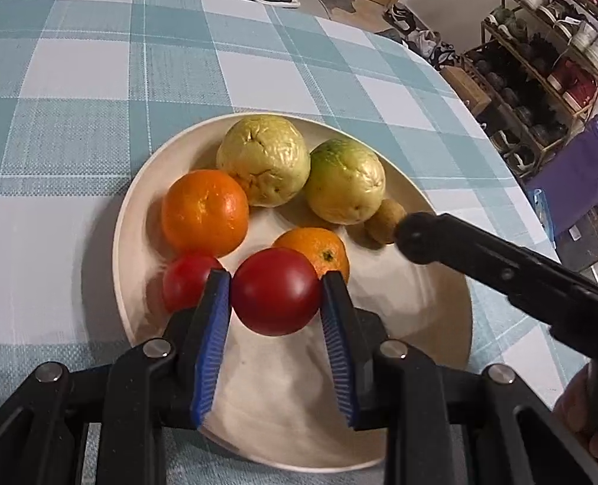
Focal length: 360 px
Which is the far one, pixel (524, 62) or pixel (107, 72)?
=> pixel (524, 62)
I want the one farther from the camera, pixel (70, 134) or pixel (146, 120).
=> pixel (146, 120)
Could you estimate how far pixel (500, 317) is from the camera? (Unit: cm)
=> 29.3cm
Determine whether pixel (477, 330) is located at a distance greater than 12cm from the camera. Reply YES or NO.
=> YES
